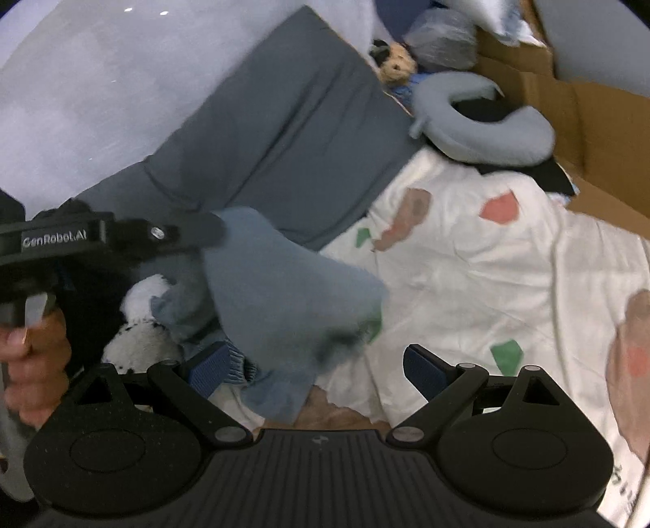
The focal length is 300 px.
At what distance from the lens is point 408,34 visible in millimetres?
518

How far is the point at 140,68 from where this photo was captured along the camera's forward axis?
46.4 cm

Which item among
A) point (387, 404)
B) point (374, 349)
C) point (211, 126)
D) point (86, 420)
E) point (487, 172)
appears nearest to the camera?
point (86, 420)

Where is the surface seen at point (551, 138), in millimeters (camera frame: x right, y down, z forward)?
(431, -258, 404)

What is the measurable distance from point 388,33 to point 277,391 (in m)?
0.806

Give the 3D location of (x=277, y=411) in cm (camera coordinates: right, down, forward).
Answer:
(-6.5, 19.0, 38.6)

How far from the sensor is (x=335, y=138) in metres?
0.548

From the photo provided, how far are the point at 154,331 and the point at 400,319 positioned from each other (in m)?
0.436

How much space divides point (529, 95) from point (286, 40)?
52.4 centimetres

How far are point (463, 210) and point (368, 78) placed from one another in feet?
1.101

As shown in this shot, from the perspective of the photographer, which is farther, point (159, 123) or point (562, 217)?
point (159, 123)

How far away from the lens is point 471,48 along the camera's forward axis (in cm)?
44.4

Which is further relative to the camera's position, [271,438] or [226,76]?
[226,76]

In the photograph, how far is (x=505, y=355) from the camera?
30.4 centimetres

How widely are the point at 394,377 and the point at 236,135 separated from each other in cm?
51.0

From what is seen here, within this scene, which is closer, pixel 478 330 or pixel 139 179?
pixel 478 330

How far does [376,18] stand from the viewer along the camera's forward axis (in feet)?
1.630

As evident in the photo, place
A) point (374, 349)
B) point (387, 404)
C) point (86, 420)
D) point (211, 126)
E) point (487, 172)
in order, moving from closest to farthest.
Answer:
point (86, 420) → point (387, 404) → point (374, 349) → point (487, 172) → point (211, 126)

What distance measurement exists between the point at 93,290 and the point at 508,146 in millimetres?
836

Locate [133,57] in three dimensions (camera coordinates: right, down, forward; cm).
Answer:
(-43.2, -49.1, 44.0)

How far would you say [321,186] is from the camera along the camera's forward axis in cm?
58.1

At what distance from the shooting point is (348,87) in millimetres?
518

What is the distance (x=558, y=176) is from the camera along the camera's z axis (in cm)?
42.1
